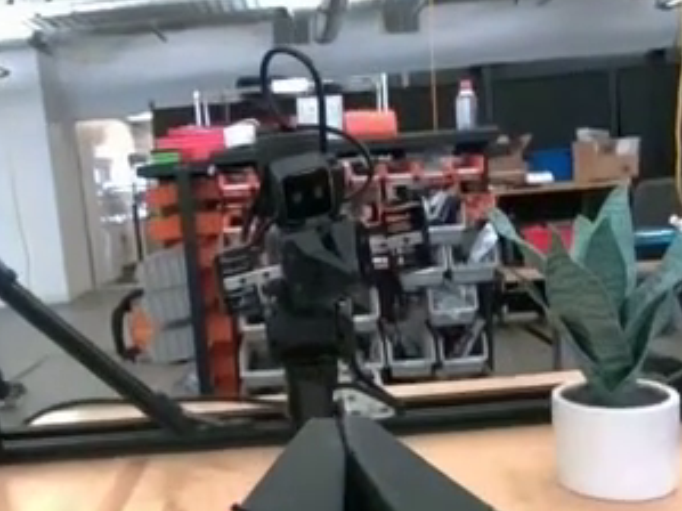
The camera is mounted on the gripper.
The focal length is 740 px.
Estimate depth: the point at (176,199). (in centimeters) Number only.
264.1
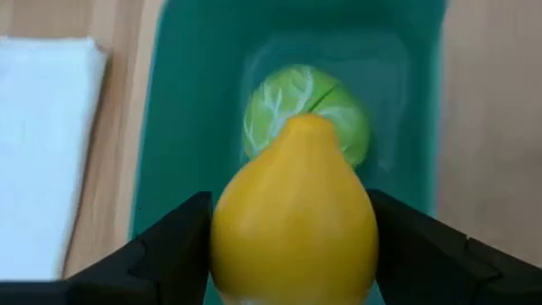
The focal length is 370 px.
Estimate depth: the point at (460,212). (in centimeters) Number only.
15.1
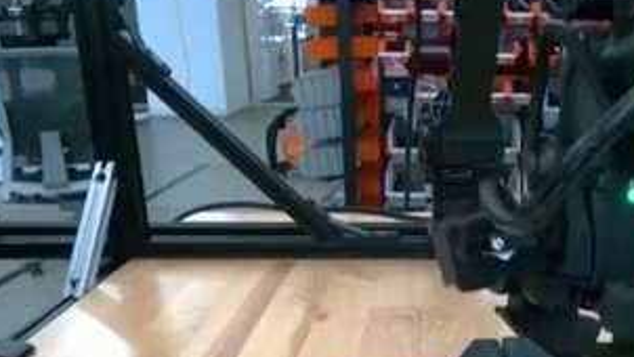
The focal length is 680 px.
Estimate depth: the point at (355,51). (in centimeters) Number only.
256.0
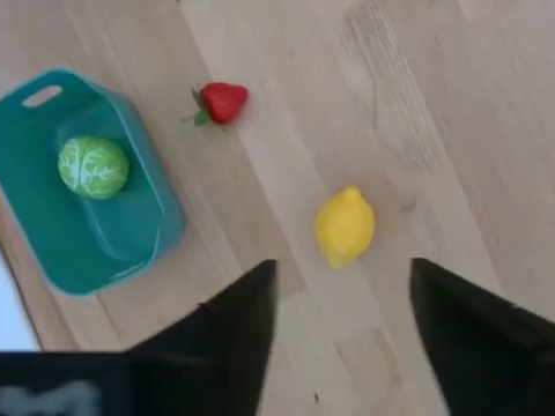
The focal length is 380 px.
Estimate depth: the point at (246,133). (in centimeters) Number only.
30.5
